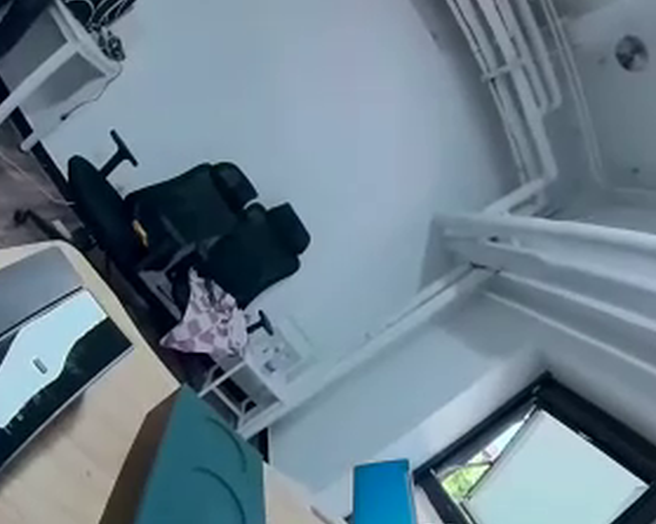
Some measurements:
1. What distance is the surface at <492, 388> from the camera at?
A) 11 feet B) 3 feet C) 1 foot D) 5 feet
D
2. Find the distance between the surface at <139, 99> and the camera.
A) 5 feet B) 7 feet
B
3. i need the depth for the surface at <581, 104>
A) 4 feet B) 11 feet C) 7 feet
C
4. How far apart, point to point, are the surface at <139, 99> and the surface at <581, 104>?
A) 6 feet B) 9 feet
B
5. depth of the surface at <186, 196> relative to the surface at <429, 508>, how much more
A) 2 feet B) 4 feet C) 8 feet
A
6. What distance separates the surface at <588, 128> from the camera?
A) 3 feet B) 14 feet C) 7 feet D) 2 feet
C
